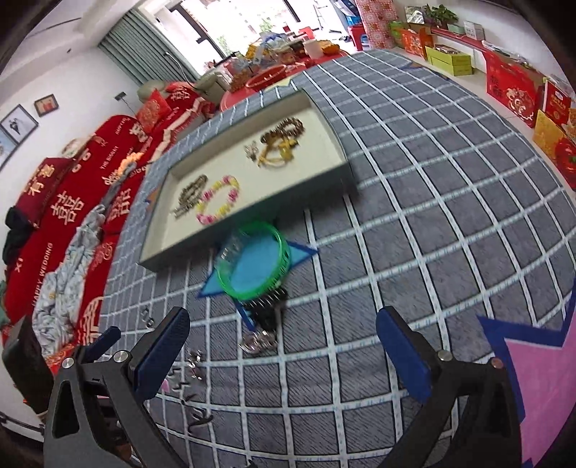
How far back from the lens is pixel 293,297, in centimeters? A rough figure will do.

17 cm

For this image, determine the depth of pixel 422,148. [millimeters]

175 mm

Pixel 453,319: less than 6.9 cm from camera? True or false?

false

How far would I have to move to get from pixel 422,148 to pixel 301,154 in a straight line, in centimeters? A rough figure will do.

14 cm

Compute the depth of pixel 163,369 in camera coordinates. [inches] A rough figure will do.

3 in

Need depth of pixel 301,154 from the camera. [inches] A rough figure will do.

10 in

